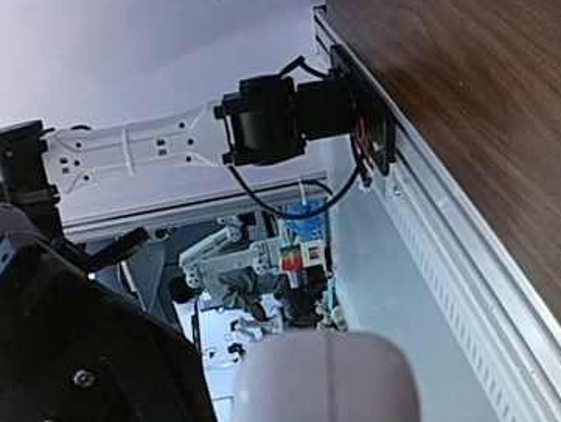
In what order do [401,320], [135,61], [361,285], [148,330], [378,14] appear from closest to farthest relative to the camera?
[148,330]
[378,14]
[401,320]
[135,61]
[361,285]

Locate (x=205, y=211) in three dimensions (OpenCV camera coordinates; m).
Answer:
(-0.120, 0.000, 0.847)

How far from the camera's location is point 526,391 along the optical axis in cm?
29.4

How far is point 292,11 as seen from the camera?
2.196 feet

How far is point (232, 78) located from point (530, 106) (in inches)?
20.92

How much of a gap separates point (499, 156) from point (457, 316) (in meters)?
0.161

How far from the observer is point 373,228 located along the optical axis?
62.3 cm

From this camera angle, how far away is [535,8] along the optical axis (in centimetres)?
21.4

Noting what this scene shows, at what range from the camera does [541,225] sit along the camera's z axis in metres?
0.254

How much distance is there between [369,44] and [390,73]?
6.2 cm

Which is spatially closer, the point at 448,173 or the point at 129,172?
the point at 448,173

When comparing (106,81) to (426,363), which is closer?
(426,363)

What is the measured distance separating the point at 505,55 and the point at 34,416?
0.267 metres

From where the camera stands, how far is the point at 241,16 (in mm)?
666

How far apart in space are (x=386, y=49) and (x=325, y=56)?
0.235 metres

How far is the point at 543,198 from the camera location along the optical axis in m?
0.248

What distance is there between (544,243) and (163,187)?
25.74 inches

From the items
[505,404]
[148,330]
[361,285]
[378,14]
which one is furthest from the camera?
[361,285]

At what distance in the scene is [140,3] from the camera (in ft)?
2.091

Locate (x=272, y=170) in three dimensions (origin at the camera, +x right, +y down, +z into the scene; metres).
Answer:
(-0.012, -0.064, 0.831)

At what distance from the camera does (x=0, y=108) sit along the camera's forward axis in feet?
2.283

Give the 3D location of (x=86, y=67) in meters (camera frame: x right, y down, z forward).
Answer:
(-0.272, -0.194, 0.680)
